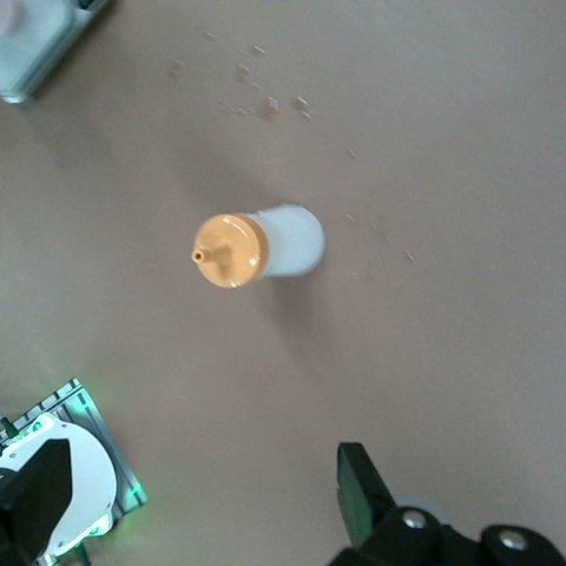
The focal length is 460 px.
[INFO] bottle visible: Y
